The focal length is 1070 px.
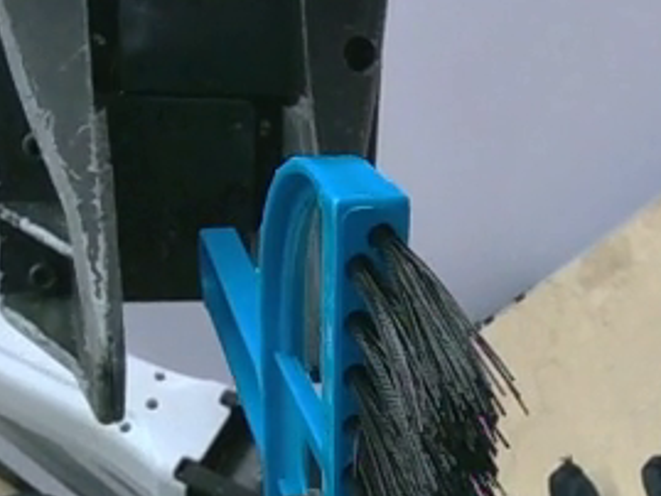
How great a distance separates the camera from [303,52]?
0.25 meters

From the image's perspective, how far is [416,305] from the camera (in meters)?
0.11

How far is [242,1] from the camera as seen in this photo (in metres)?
0.25

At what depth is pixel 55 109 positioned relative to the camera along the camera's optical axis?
0.22 meters

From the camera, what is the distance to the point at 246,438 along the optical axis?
0.53 meters

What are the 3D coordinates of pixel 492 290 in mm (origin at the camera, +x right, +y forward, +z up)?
(127, 833, -35)

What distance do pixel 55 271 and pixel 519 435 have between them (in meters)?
0.45

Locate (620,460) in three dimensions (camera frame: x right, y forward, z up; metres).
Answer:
(0.155, 0.554, -0.113)

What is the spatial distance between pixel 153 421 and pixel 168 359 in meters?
0.32

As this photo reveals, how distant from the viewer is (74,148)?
212 mm

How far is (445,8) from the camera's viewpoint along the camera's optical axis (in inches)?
29.45

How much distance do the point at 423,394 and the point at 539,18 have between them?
67.5 centimetres

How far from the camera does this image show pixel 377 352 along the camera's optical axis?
112 mm

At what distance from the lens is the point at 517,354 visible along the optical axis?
71.5 centimetres

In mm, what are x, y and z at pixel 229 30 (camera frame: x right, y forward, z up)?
(-22, 249, 48)

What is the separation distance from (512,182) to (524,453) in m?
0.24

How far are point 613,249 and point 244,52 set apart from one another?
0.52 m
